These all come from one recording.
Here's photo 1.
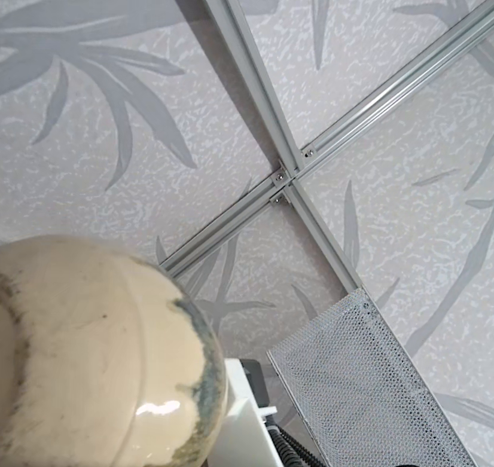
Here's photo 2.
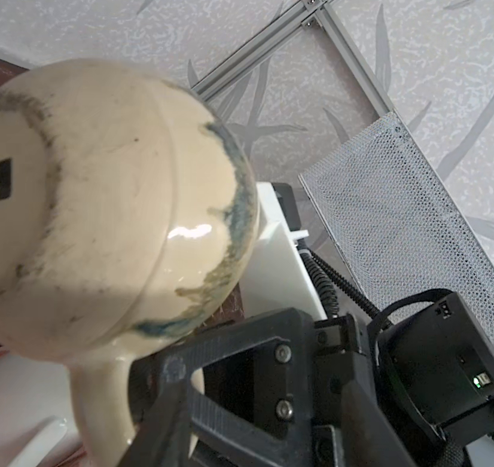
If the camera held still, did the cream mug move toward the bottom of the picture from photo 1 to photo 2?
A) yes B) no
B
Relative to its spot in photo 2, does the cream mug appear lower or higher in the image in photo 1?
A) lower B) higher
A
